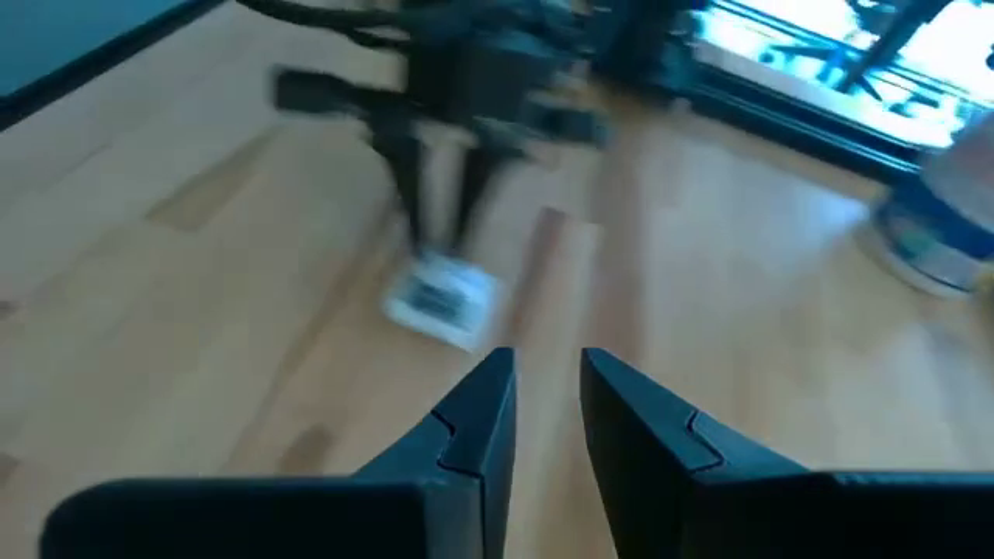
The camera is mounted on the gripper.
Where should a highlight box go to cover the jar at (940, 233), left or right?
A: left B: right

B

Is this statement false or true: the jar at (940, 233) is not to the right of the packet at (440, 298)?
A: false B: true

A

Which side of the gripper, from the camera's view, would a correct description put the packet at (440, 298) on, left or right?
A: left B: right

A

